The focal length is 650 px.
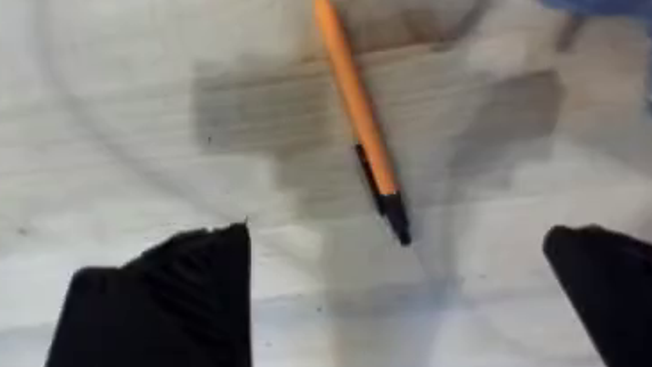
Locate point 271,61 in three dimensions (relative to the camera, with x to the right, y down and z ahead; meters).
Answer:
(-0.029, -0.065, 0.344)

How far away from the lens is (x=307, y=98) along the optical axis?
1.153 ft

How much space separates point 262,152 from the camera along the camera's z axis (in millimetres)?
360

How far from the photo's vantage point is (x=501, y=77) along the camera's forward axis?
1.159 ft

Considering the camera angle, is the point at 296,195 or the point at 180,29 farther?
the point at 296,195

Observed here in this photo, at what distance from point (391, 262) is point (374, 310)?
0.033 metres

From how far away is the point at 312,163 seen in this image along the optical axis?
1.192ft

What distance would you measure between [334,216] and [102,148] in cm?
13.7

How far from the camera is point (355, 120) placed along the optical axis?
350 mm

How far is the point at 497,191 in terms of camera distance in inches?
14.71

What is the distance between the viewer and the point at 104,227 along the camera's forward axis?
36.9 cm

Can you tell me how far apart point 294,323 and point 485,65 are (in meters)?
0.184

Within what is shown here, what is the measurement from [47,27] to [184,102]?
82 millimetres

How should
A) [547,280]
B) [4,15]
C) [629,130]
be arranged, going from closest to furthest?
[4,15]
[629,130]
[547,280]

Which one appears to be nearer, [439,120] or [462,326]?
[439,120]

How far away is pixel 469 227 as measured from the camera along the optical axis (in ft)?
1.247

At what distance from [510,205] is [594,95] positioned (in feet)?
0.235

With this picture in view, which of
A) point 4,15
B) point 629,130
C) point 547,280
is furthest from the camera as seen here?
point 547,280

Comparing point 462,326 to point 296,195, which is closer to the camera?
point 296,195

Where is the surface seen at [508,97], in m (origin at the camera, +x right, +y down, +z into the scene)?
(0.095, -0.046, 0.357)

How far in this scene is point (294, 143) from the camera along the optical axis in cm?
35.9

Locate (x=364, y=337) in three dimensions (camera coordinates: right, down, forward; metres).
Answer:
(0.023, 0.094, 0.401)

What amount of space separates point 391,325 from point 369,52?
164mm
